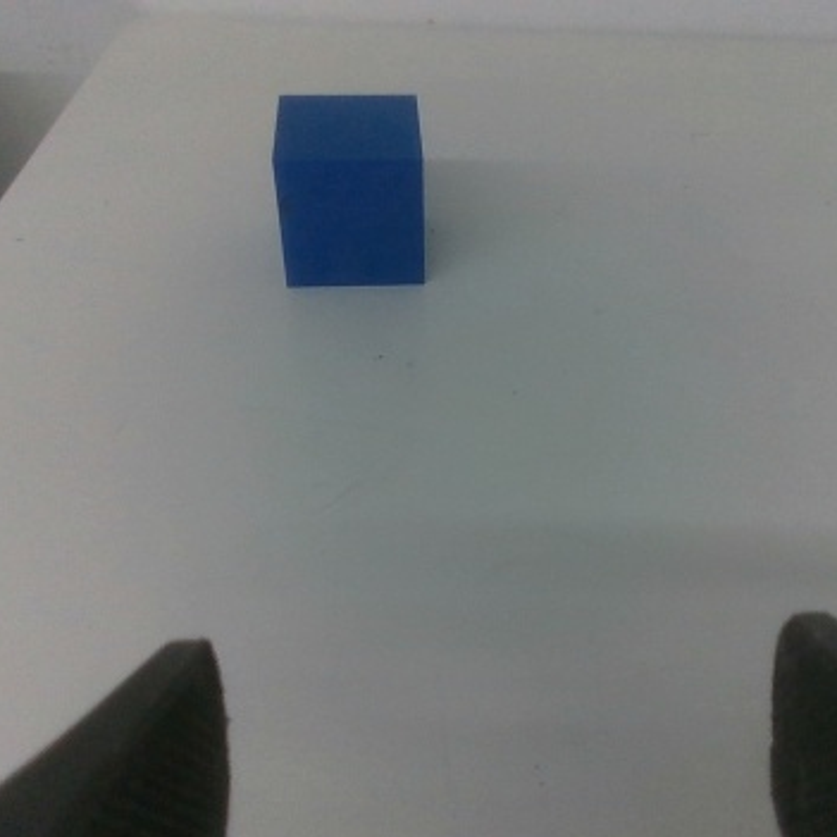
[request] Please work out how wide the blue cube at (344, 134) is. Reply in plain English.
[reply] Looks like 4.9 cm.
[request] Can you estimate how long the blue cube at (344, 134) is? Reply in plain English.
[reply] I make the blue cube at (344, 134) about 6.9 cm.
